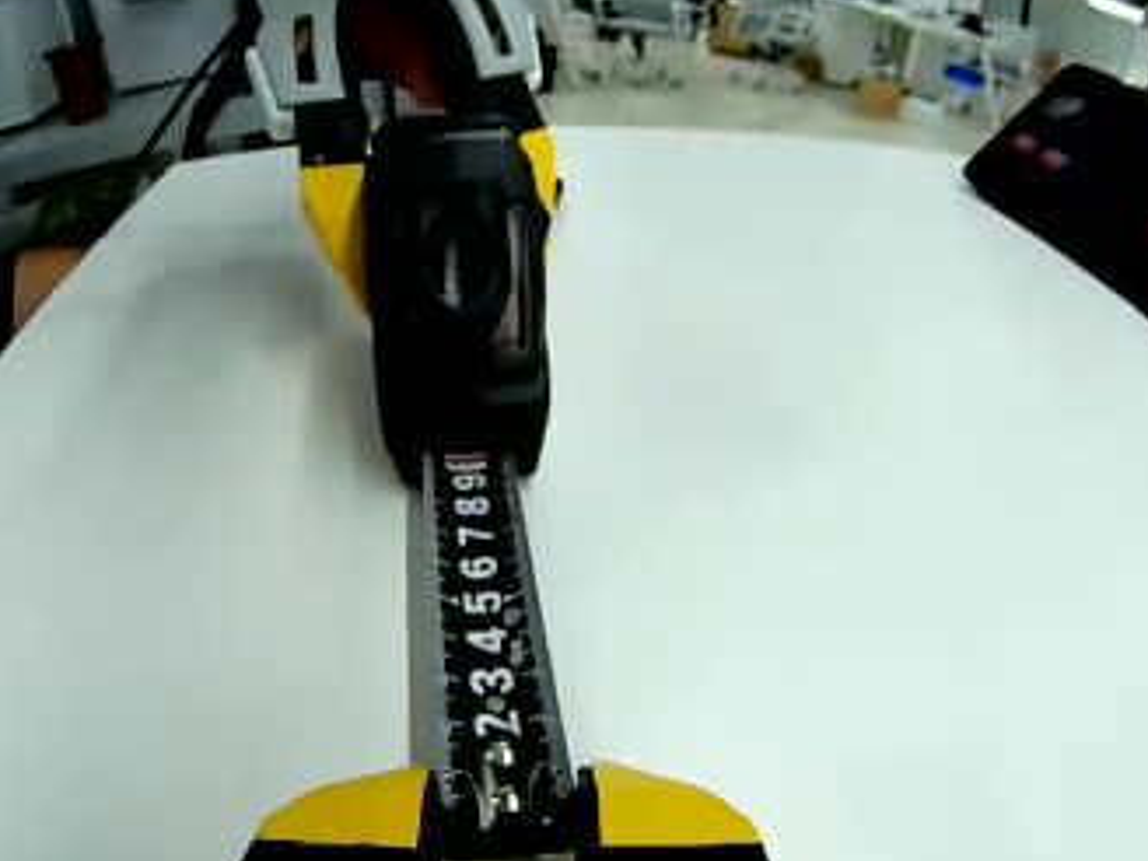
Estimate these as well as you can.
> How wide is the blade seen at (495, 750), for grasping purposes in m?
around 0.024 meters
